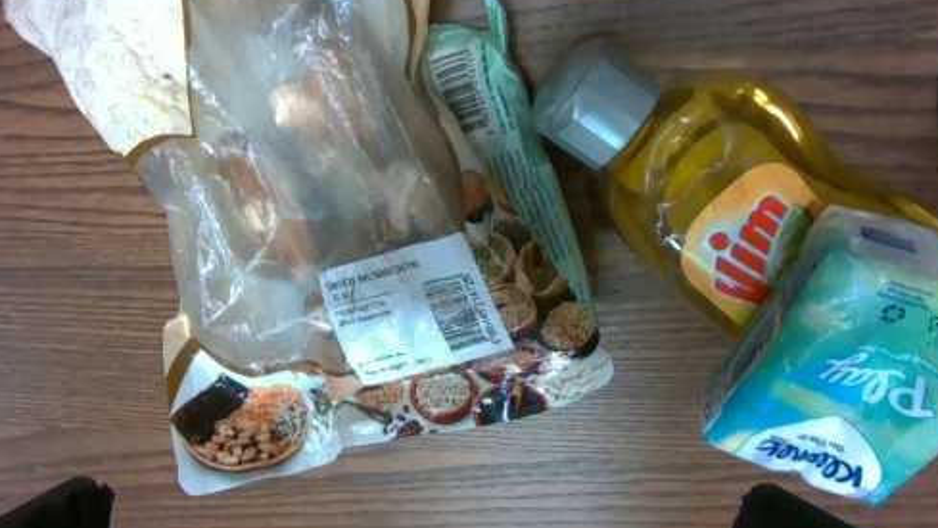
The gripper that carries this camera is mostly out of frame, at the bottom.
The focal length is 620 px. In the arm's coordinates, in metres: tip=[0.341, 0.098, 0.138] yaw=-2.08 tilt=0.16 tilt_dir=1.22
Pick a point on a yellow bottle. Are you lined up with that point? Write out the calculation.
Yellow bottle: at (724, 173)
Spot straight below the gripper: (489, 280)
Offset right in the image ≈ 0.059 m
Offset up in the image ≈ 0.028 m
Image right, in the arm's axes = (cos(yaw), sin(yaw)) = (cos(-2.08), sin(-2.08)) = (-0.487, -0.873)
Image up, in the arm's axes = (-sin(yaw), cos(yaw)) = (0.873, -0.487)
Move = offset right * image right + offset up * image up = 0.059 * (-0.487, -0.873) + 0.028 * (0.873, -0.487) = (-0.004, -0.065) m
New position = tip + move = (0.341, 0.098) + (-0.004, -0.065) = (0.337, 0.033) m
Length of the move = sqrt((-0.004)^2 + (-0.065)^2) = 0.065 m
Lined up (within 0.02 m)? 0.065 >= 0.02, so no
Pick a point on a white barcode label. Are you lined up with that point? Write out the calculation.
White barcode label: at (409, 300)
Spot straight below the gripper: (489, 280)
Offset right in the image ≈ -0.023 m
Offset up in the image ≈ -0.008 m
Image right, in the arm's axes = (cos(yaw), sin(yaw)) = (cos(-2.08), sin(-2.08)) = (-0.487, -0.873)
Image up, in the arm's axes = (-sin(yaw), cos(yaw)) = (0.873, -0.487)
Move = offset right * image right + offset up * image up = -0.023 * (-0.487, -0.873) + (-0.008) * (0.873, -0.487) = (0.004, 0.024) m
New position = tip + move = (0.341, 0.098) + (0.004, 0.024) = (0.345, 0.122) m
Length of the move = sqrt(0.004^2 + 0.024^2) = 0.024 m
Lined up (within 0.02 m)? 0.024 >= 0.02, so no
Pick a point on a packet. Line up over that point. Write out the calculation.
Packet: at (902, 335)
Spot straight below the gripper: (489, 280)
Offset right in the image ≈ 0.096 m
Offset up in the image ≈ 0.001 m
Image right, in the arm's axes = (cos(yaw), sin(yaw)) = (cos(-2.08), sin(-2.08)) = (-0.487, -0.873)
Image up, in the arm's axes = (-sin(yaw), cos(yaw)) = (0.873, -0.487)
Move = offset right * image right + offset up * image up = 0.096 * (-0.487, -0.873) + 0.001 * (0.873, -0.487) = (-0.046, -0.084) m
New position = tip + move = (0.341, 0.098) + (-0.046, -0.084) = (0.295, 0.014) m
Length of the move = sqrt((-0.046)^2 + (-0.084)^2) = 0.096 m
Lined up before the move (within 0.02 m)? 0.096 >= 0.02, so no
